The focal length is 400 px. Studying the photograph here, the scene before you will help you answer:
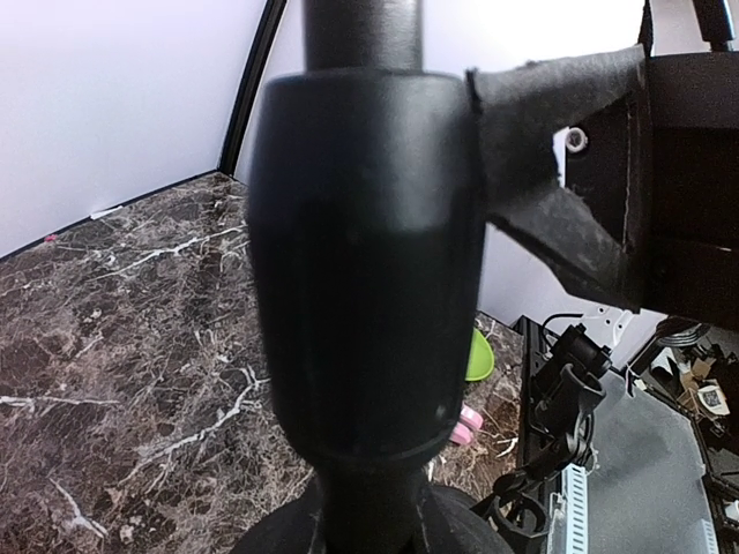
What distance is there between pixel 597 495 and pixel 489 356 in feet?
0.912

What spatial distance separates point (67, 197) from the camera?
0.479 meters

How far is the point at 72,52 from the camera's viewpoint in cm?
35.8

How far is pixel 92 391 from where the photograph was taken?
321mm

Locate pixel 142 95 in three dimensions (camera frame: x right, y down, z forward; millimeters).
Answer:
(-346, -293, 520)

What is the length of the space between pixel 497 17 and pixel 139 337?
2.378 feet

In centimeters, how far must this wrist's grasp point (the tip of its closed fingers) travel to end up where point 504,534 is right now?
13.8

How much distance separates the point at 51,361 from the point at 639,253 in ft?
1.531

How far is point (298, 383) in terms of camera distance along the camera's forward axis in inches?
2.09

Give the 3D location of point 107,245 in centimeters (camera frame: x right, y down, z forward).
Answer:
(-36.0, -4.8, 48.8)

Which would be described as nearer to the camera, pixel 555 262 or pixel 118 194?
pixel 555 262

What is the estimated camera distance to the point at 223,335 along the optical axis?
45.3 centimetres

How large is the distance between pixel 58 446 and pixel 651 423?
0.956m

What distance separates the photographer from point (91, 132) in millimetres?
465

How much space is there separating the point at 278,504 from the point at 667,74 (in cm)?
38.6

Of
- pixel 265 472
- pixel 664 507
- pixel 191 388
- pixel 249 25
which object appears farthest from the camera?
pixel 249 25

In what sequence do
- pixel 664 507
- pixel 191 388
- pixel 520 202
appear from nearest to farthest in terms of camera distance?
pixel 520 202, pixel 191 388, pixel 664 507

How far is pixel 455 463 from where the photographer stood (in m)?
0.420

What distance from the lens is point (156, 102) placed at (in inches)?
21.93

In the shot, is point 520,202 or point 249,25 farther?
point 249,25

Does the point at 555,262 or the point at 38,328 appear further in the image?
the point at 38,328

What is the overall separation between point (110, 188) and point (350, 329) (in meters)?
0.679

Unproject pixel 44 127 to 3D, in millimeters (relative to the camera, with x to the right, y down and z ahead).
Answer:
(-416, -200, 381)

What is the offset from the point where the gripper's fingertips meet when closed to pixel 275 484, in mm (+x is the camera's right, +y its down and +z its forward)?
(-81, 137, 238)

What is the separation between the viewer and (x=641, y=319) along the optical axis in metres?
0.680

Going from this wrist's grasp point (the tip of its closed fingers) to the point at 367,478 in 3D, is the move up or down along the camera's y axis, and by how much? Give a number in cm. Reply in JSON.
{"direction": "up", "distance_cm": 2.2}

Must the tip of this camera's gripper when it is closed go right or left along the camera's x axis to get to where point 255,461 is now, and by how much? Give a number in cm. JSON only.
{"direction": "left", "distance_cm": 10.1}
